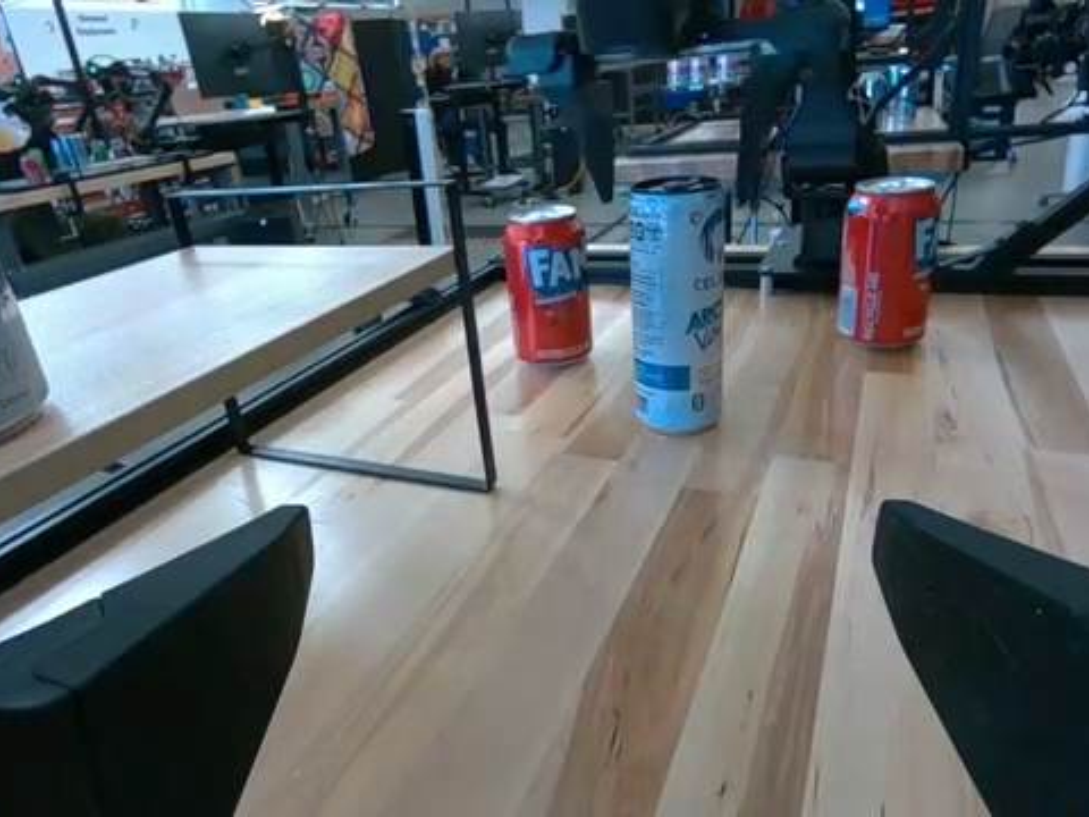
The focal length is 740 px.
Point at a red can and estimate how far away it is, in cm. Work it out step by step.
Pixel: (892, 214)
Endpoints: (883, 346), (893, 179)
Size in the image = √((893 - 883)² + (346 - 179)²) = 167 px
Real size ≈ 12.5 cm
Distance = focal length · real size / size in the image = 740 · 12.5 / 167 = 55.4 cm
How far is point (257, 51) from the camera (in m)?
3.562
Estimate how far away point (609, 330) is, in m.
0.683
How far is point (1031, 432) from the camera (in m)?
0.443
